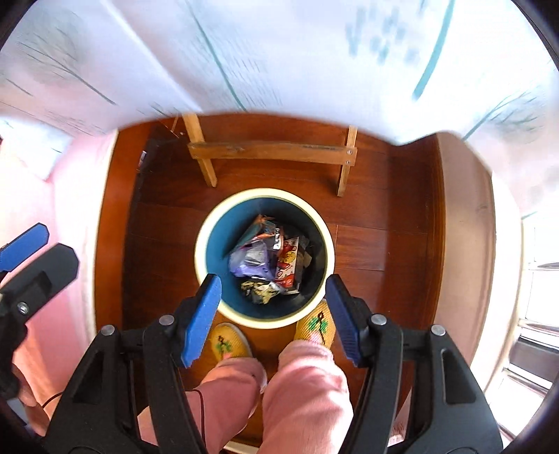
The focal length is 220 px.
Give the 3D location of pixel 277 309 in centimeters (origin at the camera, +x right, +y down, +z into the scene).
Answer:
(0.8, 17.8, 40.1)

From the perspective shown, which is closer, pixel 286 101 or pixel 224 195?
pixel 286 101

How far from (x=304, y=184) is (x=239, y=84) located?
21.36 inches

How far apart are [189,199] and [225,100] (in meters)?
0.608

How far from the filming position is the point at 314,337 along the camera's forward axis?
51.8 centimetres

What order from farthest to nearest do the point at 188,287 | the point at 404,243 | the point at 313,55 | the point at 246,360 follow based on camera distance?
1. the point at 188,287
2. the point at 404,243
3. the point at 246,360
4. the point at 313,55

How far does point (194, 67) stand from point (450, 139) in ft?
2.263

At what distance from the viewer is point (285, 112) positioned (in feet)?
0.476

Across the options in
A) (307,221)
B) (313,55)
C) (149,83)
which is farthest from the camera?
(307,221)

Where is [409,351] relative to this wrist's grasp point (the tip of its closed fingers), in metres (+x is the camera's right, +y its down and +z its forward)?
(0.052, 0.015, -0.069)

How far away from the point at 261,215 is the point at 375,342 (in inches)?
16.97

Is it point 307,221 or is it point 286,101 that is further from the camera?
point 307,221

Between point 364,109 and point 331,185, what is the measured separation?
1.739 feet

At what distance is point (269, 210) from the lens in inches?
18.66

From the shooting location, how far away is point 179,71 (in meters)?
0.104

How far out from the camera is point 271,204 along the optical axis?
0.438 m

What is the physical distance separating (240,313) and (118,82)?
380 mm

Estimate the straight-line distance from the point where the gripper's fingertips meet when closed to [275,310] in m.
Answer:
0.300

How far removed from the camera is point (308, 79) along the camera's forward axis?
4.16 inches

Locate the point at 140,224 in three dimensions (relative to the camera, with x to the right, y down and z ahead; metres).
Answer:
(-0.505, 0.021, 0.710)

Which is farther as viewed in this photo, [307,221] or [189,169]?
[189,169]

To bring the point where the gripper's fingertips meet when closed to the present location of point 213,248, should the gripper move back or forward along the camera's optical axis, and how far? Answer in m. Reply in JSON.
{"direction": "forward", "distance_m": 0.285}

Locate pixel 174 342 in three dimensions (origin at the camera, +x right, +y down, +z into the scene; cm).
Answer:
(-3.8, 4.7, 6.5)

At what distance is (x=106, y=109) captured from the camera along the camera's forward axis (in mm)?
136

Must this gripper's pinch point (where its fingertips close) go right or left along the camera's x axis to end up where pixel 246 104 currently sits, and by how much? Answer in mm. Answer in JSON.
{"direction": "left", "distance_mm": 21}

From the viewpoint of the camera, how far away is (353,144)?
45.2 centimetres

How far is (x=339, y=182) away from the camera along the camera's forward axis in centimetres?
56.4
